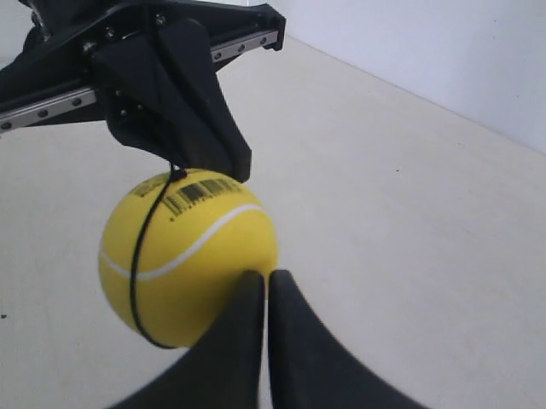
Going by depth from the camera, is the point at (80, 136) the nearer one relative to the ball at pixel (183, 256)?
no

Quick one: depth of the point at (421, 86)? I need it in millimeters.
approx. 548mm

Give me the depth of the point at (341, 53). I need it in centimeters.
approx. 68.3cm

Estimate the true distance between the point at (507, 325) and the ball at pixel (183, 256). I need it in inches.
approx. 9.6in

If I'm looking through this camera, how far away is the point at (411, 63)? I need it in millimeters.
approx. 552mm

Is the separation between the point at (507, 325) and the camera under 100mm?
no

